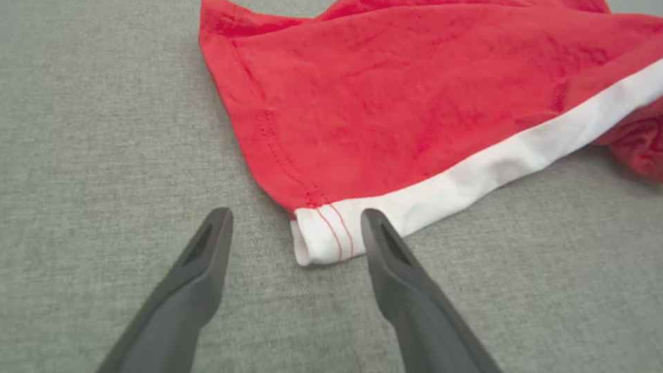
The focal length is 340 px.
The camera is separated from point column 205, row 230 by 9.0 cm.
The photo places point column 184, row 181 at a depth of 12.6 cm.
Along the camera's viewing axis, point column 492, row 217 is 14.8 cm out.
